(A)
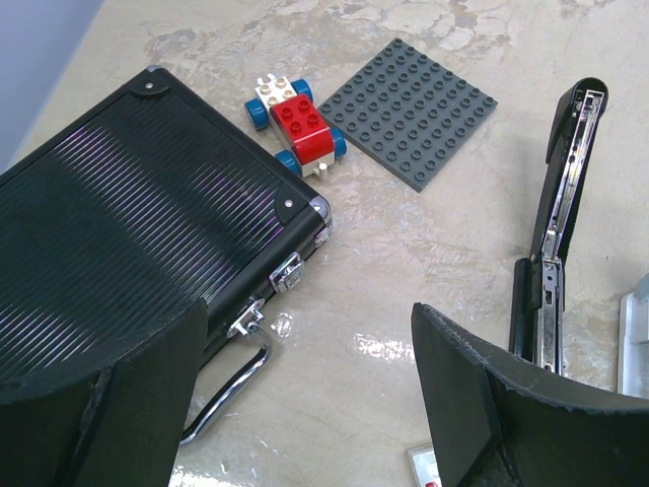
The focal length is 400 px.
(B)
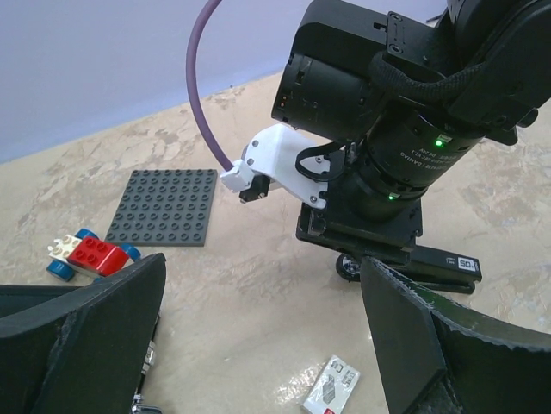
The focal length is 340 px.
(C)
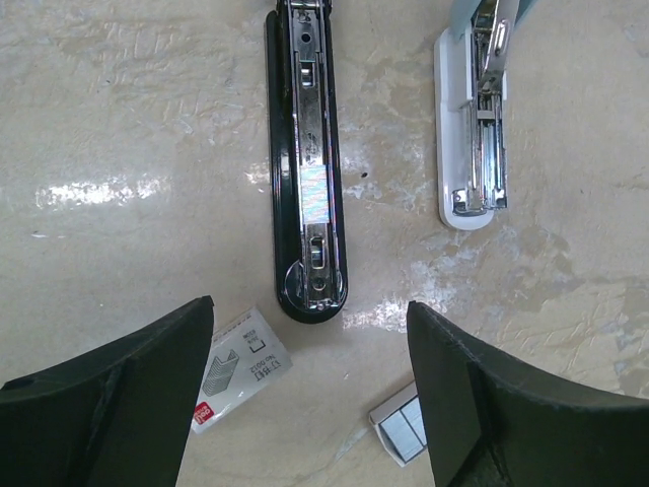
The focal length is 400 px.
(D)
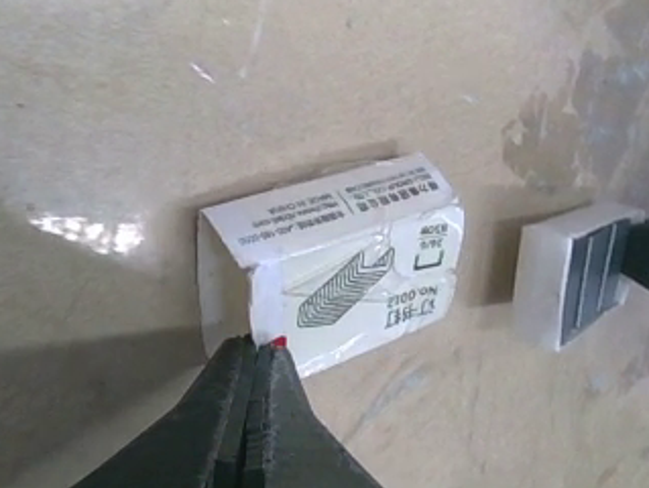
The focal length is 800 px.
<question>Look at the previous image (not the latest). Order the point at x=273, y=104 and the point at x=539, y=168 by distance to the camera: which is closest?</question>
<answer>the point at x=273, y=104</answer>
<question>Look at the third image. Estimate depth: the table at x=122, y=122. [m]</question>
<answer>0.18m</answer>
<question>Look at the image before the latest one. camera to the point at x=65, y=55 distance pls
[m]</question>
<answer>0.18m</answer>
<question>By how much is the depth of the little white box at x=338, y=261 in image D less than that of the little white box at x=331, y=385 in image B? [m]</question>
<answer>0.16m</answer>
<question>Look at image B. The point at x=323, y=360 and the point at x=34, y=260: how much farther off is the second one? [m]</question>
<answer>0.08m</answer>
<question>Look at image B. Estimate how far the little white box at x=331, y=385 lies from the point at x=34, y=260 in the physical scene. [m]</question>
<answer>0.39m</answer>
